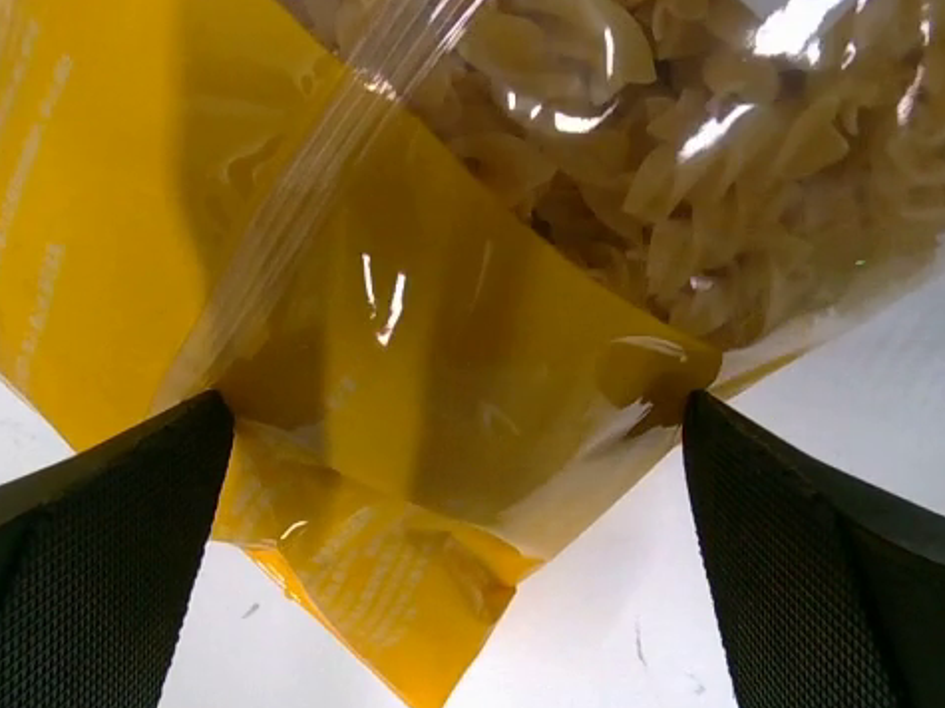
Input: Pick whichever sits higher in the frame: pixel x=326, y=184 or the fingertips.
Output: Pixel x=326, y=184.
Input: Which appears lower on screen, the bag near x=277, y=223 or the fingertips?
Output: The fingertips.
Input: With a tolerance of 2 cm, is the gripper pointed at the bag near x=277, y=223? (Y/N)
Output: N.
